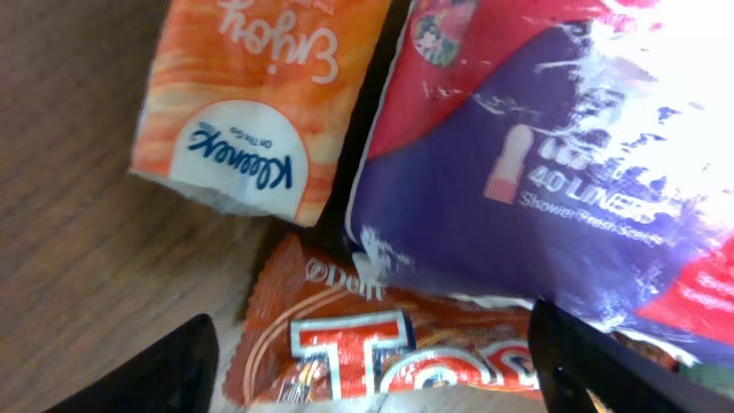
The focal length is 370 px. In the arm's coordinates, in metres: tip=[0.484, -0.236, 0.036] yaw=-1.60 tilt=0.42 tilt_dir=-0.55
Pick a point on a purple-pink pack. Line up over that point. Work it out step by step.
Purple-pink pack: pixel (544, 189)
Going straight down, the gripper lands at: (355, 326)
Gap right in the image ≈ 0.035 m
Gap up in the image ≈ 0.039 m
Image right, in the arm's axes = (cos(yaw), sin(yaw)) = (cos(-1.60), sin(-1.60)) = (-0.029, -1.000)
Image up, in the arm's axes = (-sin(yaw), cos(yaw)) = (1.000, -0.029)
Move = gap right · image right + gap up · image up = 0.035 · (-0.029, -1.000) + 0.039 · (1.000, -0.029) = (0.038, -0.036) m
Target = tip + move = (0.484, -0.236) + (0.038, -0.036) = (0.522, -0.272) m
Distance to move = √(0.038² + (-0.036)²) = 0.052 m
Lined up to begin with (within 0.02 m)? 0.052 ≥ 0.02, so no
